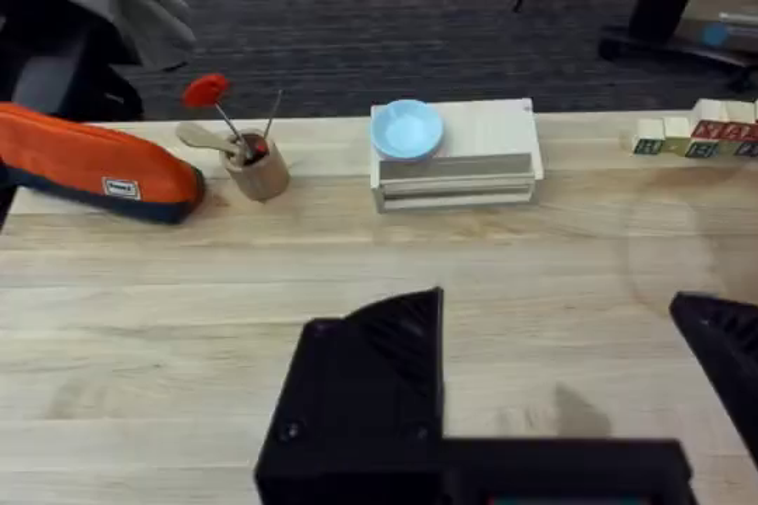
I'm curious how wide the pale-blue dish is. (in cm) A rough figure will do. Return JSON. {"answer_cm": 8}
